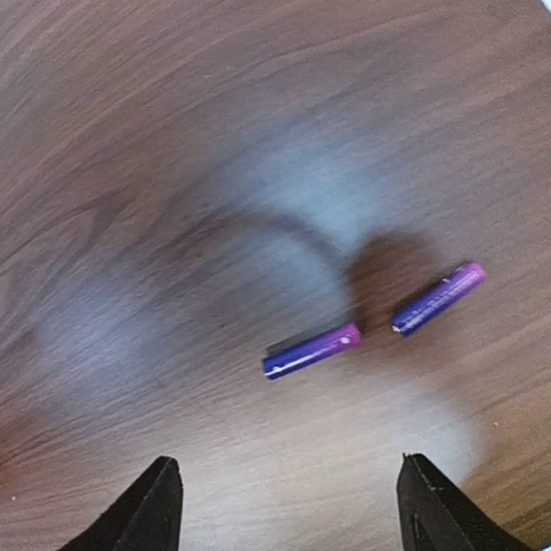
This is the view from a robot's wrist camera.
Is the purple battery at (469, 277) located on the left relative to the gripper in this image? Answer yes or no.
no

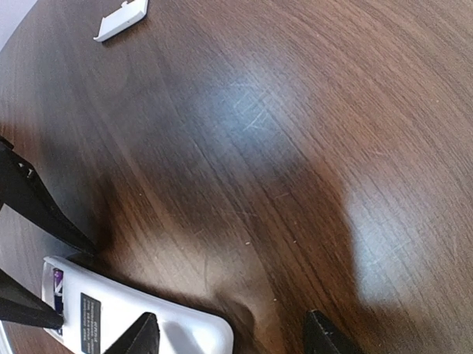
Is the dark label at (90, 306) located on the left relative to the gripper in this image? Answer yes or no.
yes

